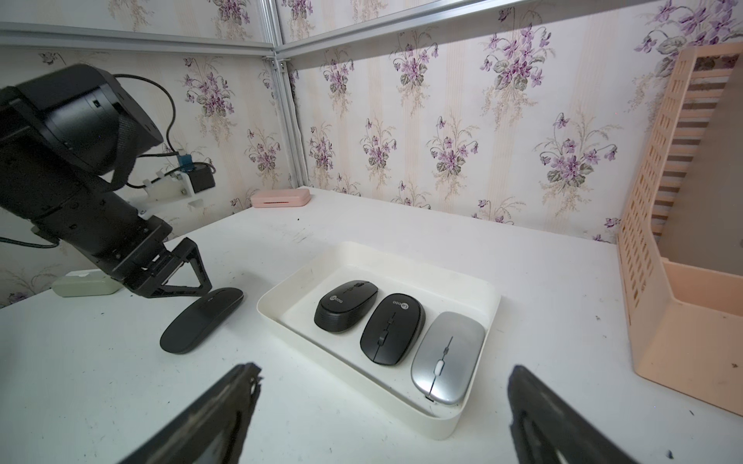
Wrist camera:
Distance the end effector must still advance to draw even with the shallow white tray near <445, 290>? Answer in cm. approx. 24 cm
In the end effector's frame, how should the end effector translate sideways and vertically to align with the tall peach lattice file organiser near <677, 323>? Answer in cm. right 25 cm and down 7 cm
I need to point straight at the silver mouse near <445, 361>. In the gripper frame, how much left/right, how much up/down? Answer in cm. right 7 cm and down 14 cm
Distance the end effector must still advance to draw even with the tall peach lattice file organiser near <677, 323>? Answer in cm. approx. 10 cm
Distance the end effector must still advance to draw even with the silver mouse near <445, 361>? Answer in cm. approx. 12 cm
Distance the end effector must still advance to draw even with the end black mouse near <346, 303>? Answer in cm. approx. 21 cm
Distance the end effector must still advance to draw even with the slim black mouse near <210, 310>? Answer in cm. approx. 22 cm
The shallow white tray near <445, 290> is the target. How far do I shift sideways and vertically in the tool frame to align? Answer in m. right 0.10 m and down 0.15 m
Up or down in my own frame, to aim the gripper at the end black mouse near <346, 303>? down
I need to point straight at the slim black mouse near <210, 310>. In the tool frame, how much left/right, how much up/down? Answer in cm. left 23 cm and down 17 cm
